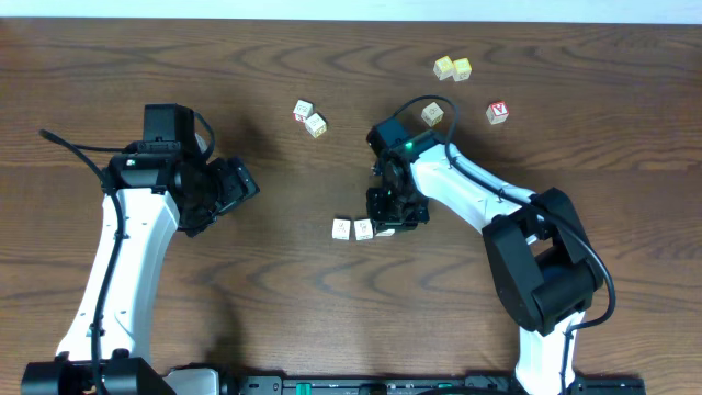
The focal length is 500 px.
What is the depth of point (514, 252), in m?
0.494
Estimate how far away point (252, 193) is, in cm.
71.5
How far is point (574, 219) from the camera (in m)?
0.507
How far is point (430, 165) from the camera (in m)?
0.636
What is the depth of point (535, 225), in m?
0.538
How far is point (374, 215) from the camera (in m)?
0.822
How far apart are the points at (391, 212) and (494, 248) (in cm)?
32.7
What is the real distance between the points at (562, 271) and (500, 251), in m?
0.075
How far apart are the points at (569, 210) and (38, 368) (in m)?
0.496
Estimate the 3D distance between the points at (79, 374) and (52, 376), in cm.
3.4
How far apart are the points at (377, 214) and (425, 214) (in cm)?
8.4
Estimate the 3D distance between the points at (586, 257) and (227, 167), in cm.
46.8
